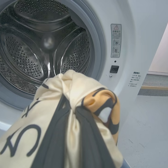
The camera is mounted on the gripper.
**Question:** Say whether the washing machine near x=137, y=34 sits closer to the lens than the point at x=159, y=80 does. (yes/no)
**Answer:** yes

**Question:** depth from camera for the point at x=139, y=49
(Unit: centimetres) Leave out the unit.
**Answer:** 29.7

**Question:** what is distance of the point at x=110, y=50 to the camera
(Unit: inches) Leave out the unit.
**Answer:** 11.8

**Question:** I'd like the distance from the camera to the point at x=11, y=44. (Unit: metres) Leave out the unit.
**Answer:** 0.557

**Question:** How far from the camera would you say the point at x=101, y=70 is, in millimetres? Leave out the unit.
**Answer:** 323

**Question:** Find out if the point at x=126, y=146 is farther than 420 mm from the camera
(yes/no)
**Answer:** yes

